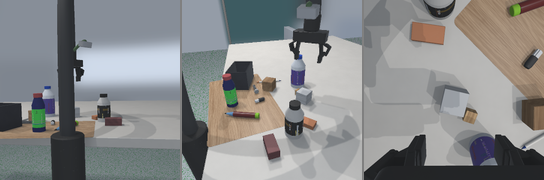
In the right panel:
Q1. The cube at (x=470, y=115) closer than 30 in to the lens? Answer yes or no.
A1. Yes.

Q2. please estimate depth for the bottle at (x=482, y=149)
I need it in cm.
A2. Approximately 27.3 cm.

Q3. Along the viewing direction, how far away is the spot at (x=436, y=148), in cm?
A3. Approximately 33.2 cm.

